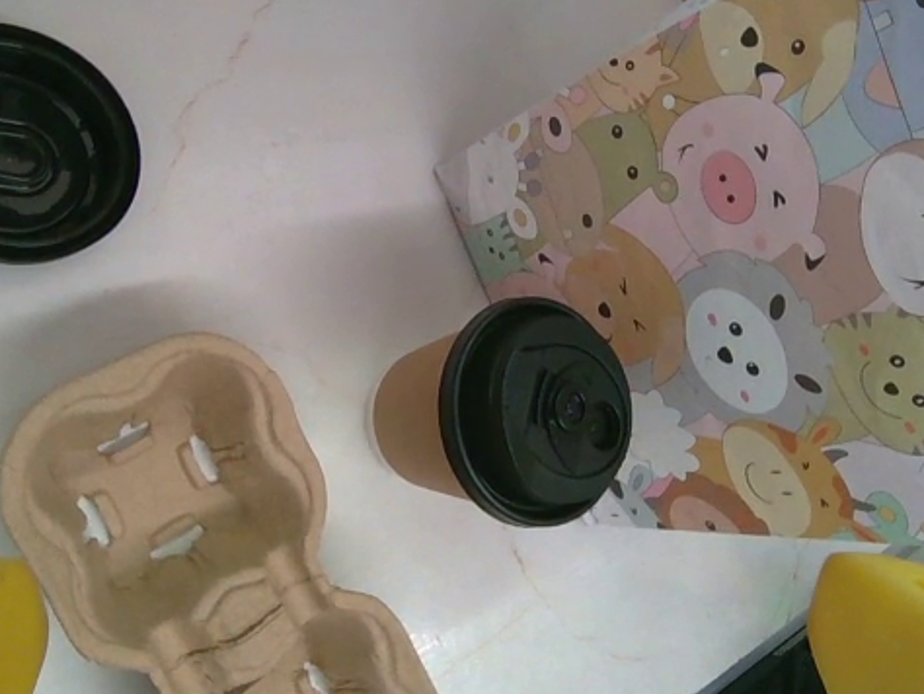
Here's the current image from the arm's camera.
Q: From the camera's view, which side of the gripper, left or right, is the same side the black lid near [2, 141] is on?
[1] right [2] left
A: [2] left
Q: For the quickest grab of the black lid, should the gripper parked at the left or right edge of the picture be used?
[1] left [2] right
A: [1] left
